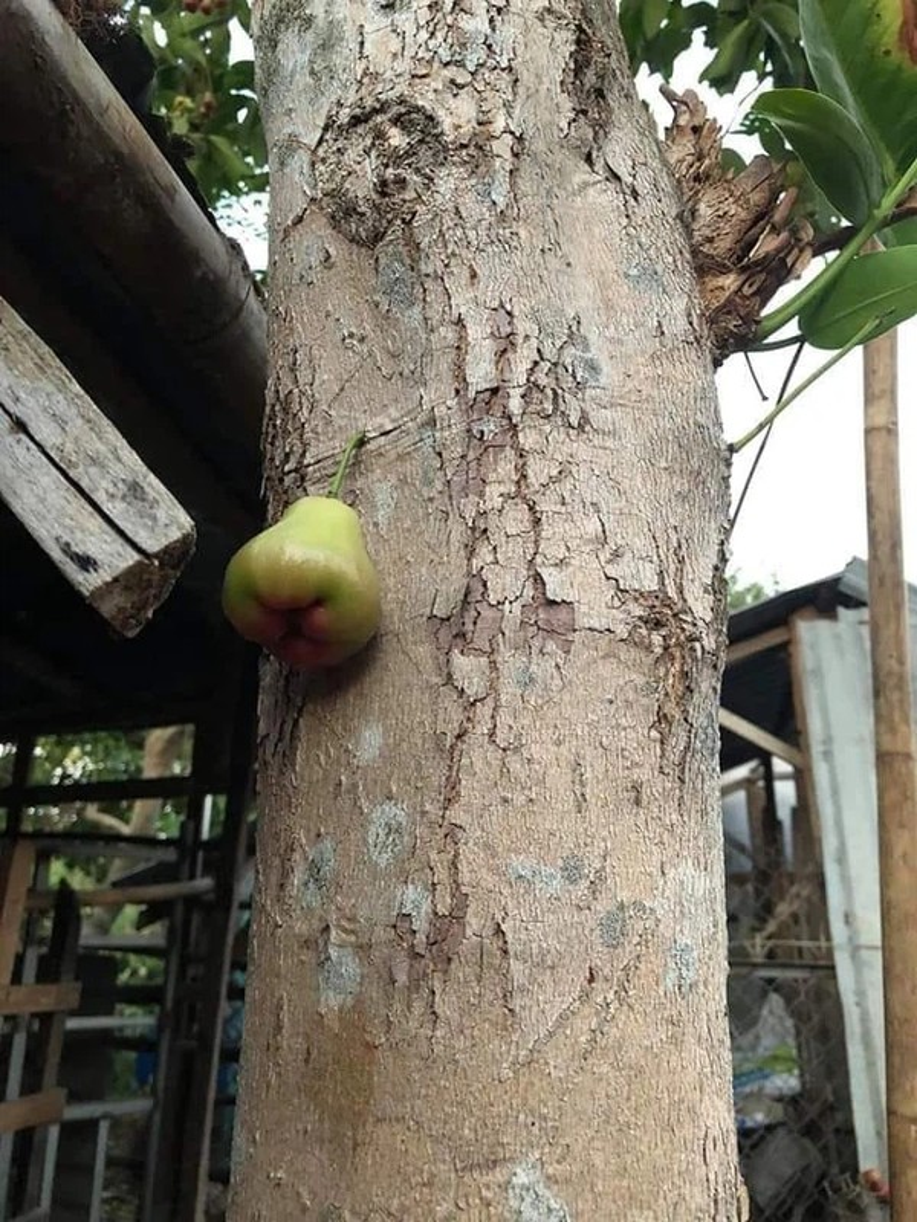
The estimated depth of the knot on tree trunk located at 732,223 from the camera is 28.6 in.
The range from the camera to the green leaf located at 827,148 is 29.5 in.
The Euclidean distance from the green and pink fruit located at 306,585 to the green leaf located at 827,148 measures 11.7 in.
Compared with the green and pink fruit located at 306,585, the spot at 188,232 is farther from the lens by 10.2 in.
